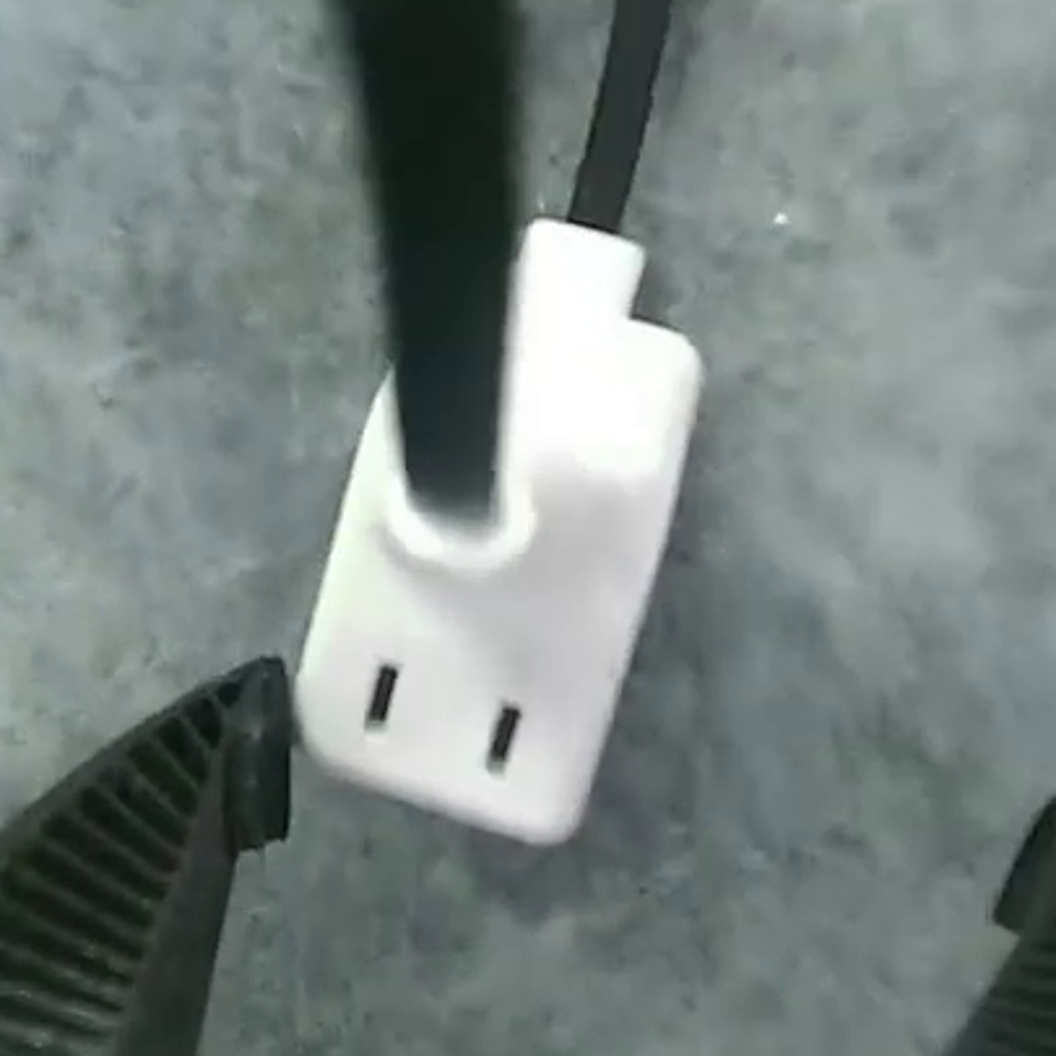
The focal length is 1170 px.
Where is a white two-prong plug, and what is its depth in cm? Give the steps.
Location: (464, 656)
Opposite edges: (422, 805), (587, 230)
Size in pixels = sqrt((587 - 422)^2 + (805 - 230)^2) = 598 px
Actual size: about 5.7 cm
Distance = focal length * actual size / size in pixels = 1170 * 5.7 / 598 = 11.2 cm
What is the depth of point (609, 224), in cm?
11.9
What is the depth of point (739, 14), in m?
0.12
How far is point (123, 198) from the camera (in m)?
0.13
